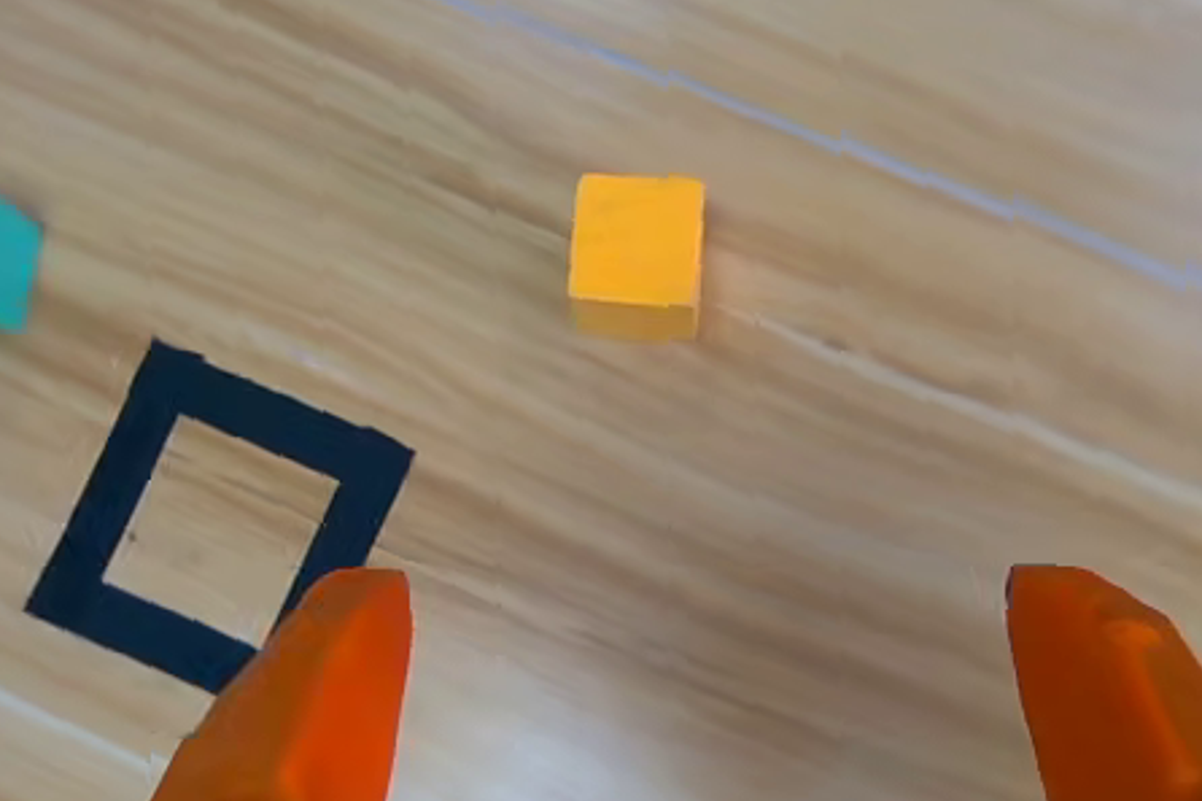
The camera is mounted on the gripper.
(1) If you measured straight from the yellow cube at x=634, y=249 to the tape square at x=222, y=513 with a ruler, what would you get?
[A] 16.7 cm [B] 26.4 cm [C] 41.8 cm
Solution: A
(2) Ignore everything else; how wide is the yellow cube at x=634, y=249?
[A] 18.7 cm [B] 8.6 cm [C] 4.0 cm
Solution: C
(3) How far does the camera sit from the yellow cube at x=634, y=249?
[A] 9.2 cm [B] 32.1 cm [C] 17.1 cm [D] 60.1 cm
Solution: B
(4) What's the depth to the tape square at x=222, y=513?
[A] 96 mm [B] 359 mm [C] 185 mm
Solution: B
